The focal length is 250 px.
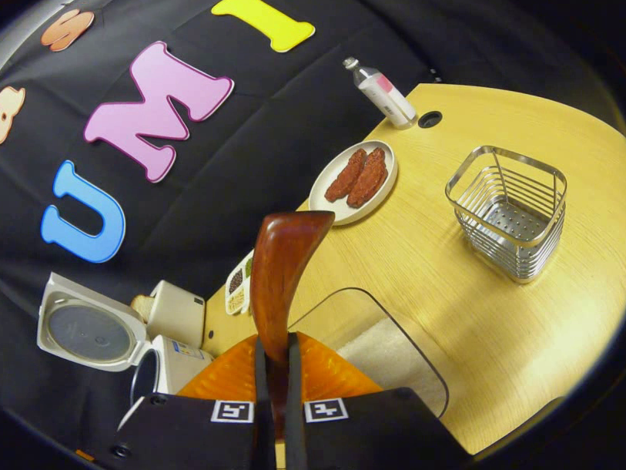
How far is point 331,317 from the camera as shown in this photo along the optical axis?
32.7 cm

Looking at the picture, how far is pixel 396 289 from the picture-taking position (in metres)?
0.28

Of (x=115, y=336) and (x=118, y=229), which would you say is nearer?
(x=115, y=336)

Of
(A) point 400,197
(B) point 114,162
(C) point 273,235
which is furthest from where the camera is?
(B) point 114,162

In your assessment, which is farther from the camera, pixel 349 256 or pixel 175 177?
pixel 175 177

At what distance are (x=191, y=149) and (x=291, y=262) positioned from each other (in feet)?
1.87

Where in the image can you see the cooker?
[163,378]

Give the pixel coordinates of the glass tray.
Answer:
(378, 350)

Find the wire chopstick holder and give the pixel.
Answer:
(508, 209)

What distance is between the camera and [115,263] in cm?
57.8

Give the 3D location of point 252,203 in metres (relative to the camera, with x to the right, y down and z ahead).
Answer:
(-0.159, -0.097, 0.642)

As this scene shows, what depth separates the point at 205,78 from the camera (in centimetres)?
44.4

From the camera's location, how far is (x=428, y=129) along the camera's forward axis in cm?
37.9

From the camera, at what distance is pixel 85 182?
441mm

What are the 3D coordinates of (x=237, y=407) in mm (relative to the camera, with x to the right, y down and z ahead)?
(-22, 68, 62)

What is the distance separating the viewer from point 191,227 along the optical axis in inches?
24.36

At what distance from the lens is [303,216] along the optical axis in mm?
102

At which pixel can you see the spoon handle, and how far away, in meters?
[280,275], 0.102 meters

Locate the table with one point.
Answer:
(512,327)

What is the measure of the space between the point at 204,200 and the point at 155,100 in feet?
1.10

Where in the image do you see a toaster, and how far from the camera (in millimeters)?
[177,312], 525 millimeters

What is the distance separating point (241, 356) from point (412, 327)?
7.71 inches

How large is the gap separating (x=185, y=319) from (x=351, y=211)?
1.603 ft
